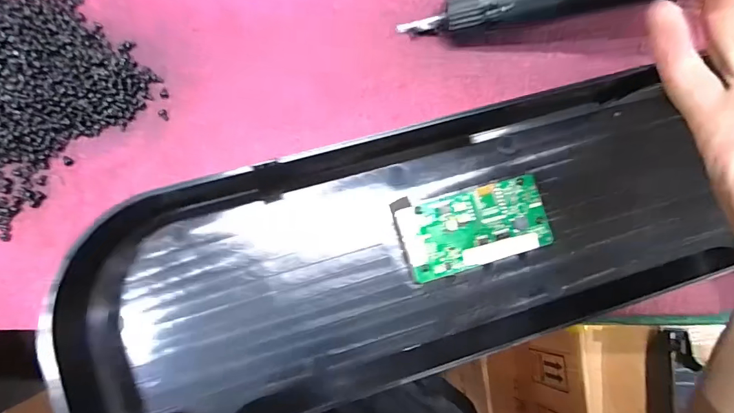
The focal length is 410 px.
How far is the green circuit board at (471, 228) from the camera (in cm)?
26.3
